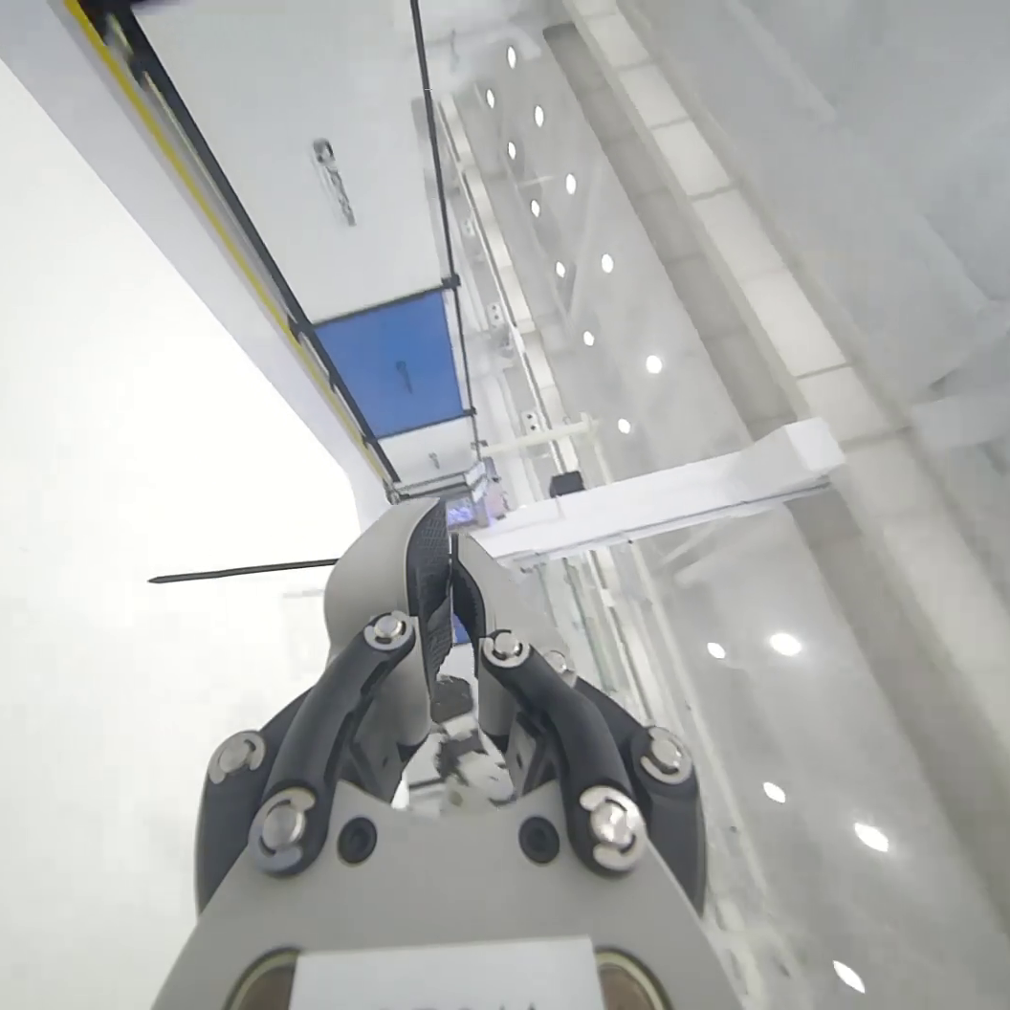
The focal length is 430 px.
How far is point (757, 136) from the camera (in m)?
2.569
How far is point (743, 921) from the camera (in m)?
3.534
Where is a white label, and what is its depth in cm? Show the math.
Location: (525, 973)
Edge pixels: (296, 973), (596, 973)
Size in pixels = 596 - 296 = 300 px
Actual size ≈ 3.3 cm
Depth = focal length × actual size / size in pixels = 430 × 3.3 / 300 = 4.7 cm
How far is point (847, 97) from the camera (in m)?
2.039
